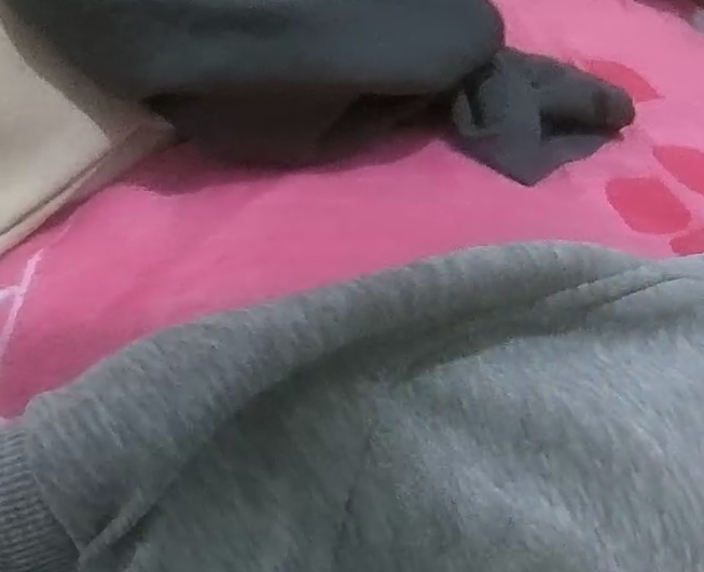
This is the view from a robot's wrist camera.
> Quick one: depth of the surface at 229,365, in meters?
Somewhere near 0.148 meters.
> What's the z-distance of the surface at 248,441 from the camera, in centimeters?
Its depth is about 15.0 centimeters.
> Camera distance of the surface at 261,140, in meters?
The surface at 261,140 sits about 0.301 meters away.
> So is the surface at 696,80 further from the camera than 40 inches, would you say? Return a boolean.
false
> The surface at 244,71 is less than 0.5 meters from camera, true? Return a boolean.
true
